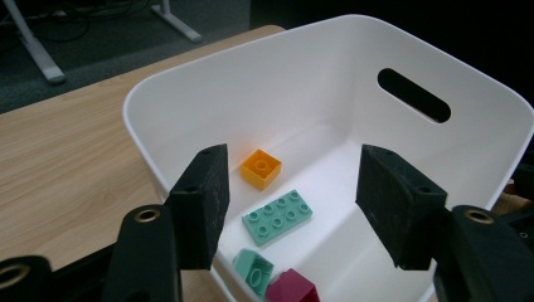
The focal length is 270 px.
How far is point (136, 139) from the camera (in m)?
0.135
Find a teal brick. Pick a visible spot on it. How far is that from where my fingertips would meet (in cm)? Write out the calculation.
Where the fingertips would meet: at (290, 169), depth: about 11.4 cm
Teal brick: at (278, 217), depth: about 26.2 cm
Forward = object depth - fingertip depth = 26.2 - 11.4 = 14.8 cm
Right of the fingertips: about 0.2 cm
Down from the fingertips: about 5.5 cm
Straight-line distance = sqrt(forward^2 + right^2 + down^2) = sqrt(14.8^2 + 0.2^2 + 5.5^2) = 15.8 cm
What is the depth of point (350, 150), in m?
0.347
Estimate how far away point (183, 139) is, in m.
0.218
